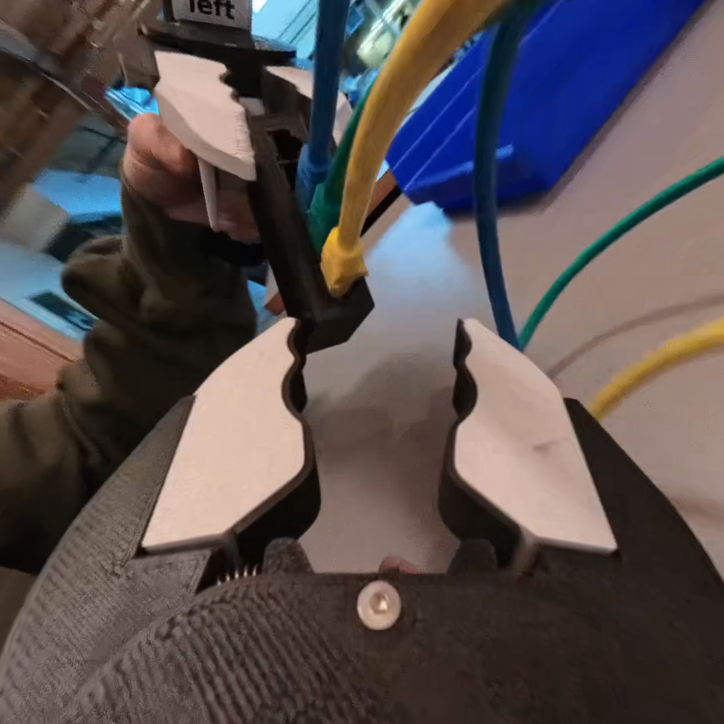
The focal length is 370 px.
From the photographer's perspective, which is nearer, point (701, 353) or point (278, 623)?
point (278, 623)

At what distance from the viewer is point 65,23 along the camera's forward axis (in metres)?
3.845

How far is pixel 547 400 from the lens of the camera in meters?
0.089

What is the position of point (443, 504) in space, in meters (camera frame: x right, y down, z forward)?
(0.017, 0.029, 0.079)

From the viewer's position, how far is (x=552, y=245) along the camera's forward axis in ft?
0.852

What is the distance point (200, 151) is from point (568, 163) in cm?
30.9

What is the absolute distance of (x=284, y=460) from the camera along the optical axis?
0.076 meters

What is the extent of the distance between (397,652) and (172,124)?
16.7cm

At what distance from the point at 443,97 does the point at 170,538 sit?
21.06 inches

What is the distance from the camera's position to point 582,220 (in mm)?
252

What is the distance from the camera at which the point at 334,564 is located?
23.3 centimetres

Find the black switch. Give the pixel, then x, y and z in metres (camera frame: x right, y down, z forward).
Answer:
(315, 285), at (-0.015, -0.027, 0.125)

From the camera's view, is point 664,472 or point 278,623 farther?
point 664,472

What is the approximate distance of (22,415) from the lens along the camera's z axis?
1.064 feet

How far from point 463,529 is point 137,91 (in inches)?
260.01

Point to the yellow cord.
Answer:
(387, 140)

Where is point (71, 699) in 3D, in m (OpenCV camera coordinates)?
(-0.035, 0.040, 0.049)

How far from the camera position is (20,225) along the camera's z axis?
447.2 cm

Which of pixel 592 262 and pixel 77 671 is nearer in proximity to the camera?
pixel 77 671
